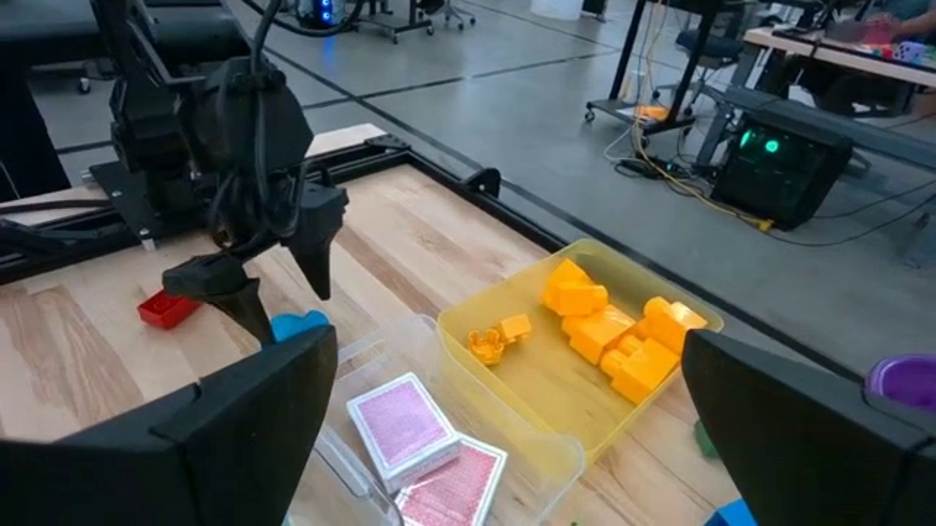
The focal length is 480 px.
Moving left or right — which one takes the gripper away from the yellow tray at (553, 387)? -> left
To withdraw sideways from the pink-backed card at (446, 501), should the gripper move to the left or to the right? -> right
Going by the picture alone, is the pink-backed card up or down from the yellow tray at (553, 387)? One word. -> down
